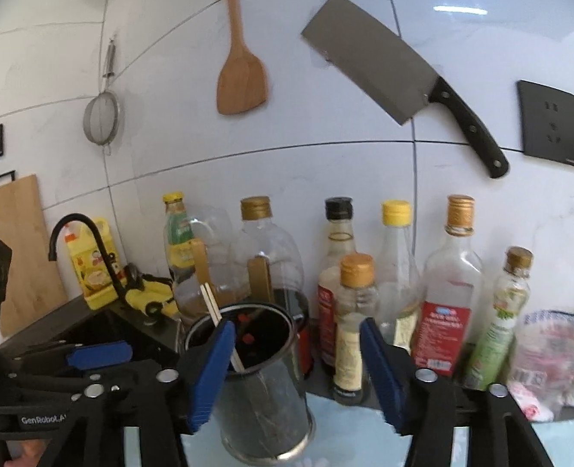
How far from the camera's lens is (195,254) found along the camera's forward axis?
0.322 metres

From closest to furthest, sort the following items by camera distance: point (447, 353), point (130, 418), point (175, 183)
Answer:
point (130, 418), point (447, 353), point (175, 183)

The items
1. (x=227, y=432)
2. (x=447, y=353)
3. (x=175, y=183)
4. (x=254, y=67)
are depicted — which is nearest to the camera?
(x=227, y=432)

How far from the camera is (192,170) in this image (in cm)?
45.6

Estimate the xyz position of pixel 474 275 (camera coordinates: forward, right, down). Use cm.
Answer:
(22.4, 19.7, 3.9)

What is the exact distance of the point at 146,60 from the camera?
0.438 metres

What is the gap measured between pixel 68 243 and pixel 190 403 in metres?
0.729

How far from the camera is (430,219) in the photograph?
11.23 inches

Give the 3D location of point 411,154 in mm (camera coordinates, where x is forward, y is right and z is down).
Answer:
(275, 143, -95)

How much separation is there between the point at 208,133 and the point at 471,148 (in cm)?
38.9

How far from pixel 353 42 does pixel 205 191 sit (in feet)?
1.116

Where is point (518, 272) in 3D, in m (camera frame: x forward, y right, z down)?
(0.197, 0.243, 0.033)

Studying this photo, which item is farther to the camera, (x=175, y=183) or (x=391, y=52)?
(x=175, y=183)

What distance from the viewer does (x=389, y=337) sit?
0.889ft

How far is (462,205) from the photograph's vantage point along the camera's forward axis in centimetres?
21.9

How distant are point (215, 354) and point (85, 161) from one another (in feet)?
2.623

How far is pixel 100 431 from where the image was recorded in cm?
4.1

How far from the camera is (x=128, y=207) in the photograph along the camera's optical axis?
0.628 metres

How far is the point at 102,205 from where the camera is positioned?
2.166ft

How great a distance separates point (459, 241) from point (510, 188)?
0.100 metres

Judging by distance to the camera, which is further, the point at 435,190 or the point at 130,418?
the point at 435,190

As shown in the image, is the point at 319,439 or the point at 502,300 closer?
the point at 502,300

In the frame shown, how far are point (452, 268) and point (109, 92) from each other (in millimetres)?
787
